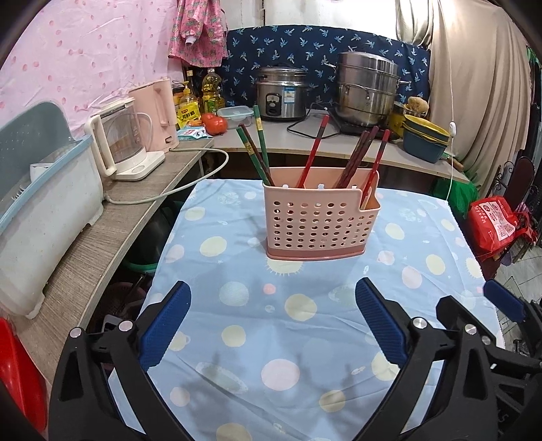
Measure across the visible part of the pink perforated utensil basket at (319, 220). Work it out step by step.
True span ≈ 15.9 cm
Opposite edges: (321, 167), (321, 260)
Apparent span = 260 - 167 = 93 px
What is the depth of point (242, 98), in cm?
110.3
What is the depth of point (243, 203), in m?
0.484
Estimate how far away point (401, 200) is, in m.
0.489
